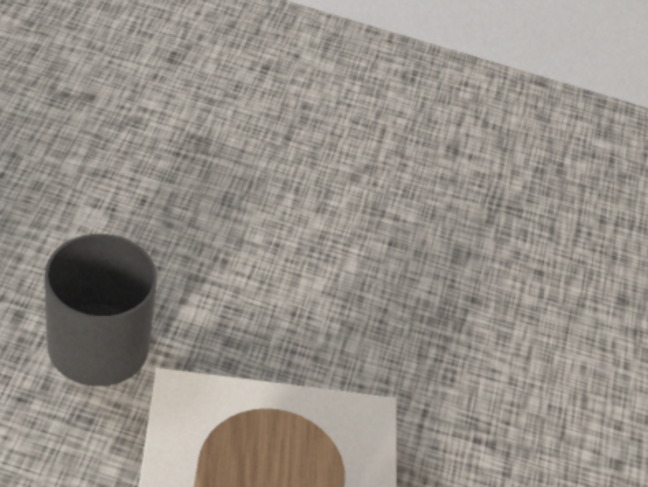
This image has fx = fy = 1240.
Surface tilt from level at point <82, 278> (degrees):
89 deg
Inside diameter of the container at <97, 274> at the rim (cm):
3.6 centimetres
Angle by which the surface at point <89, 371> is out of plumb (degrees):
1 deg
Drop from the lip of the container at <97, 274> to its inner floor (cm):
3.9 centimetres
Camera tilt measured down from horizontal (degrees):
47 deg
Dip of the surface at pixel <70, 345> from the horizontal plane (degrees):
89 deg
